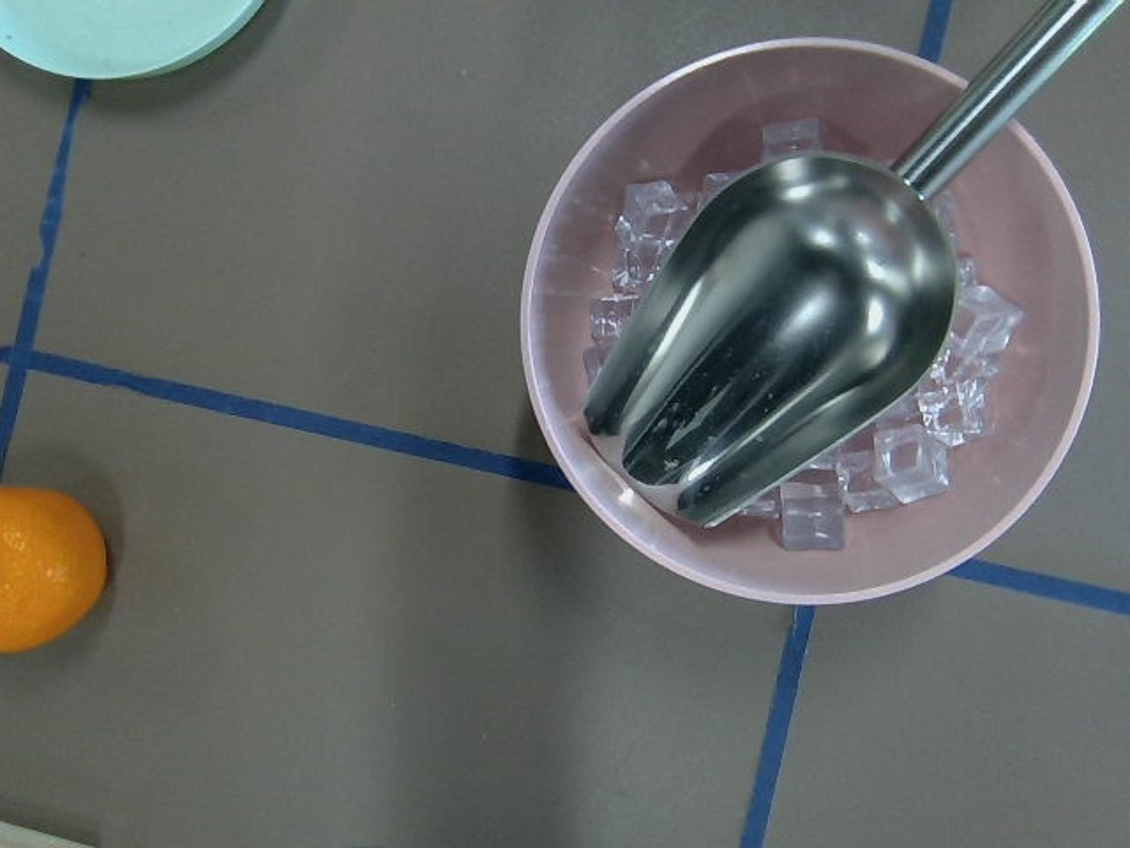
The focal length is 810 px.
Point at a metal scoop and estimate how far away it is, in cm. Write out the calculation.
Location: (798, 310)
Edge pixels: (807, 155), (944, 339)
Size in pixels = √((944 − 807)² + (339 − 155)²) = 229 px
True size ≈ 7.9 cm
Distance from the camera = focal length × true size ÷ size in pixels = 810 × 7.9 ÷ 229 = 27.9 cm
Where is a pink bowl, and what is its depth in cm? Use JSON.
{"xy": [689, 128], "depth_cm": 32.6}
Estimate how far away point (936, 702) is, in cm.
37.6
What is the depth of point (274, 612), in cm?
40.0
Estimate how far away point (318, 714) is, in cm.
39.8
